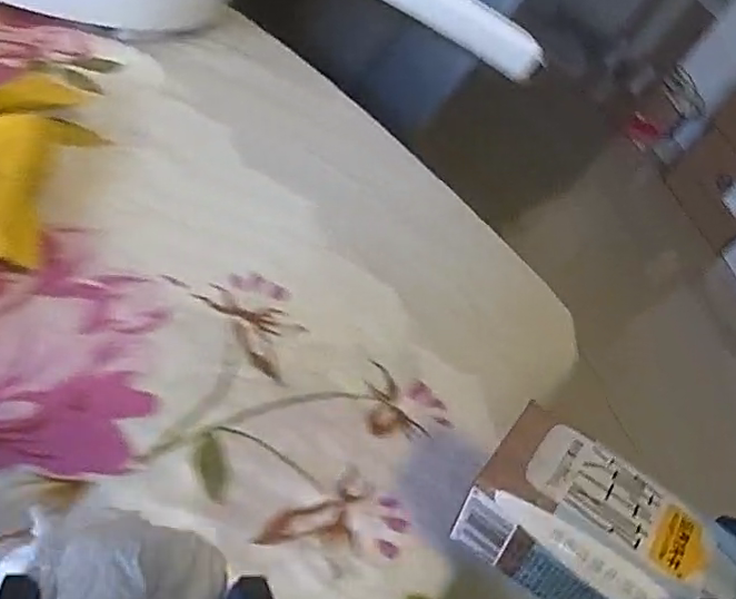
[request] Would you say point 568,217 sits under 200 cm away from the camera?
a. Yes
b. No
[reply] a
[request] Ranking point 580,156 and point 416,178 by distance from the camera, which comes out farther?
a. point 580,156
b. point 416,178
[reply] a
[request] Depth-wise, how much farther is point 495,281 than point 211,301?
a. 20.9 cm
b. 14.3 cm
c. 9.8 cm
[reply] b
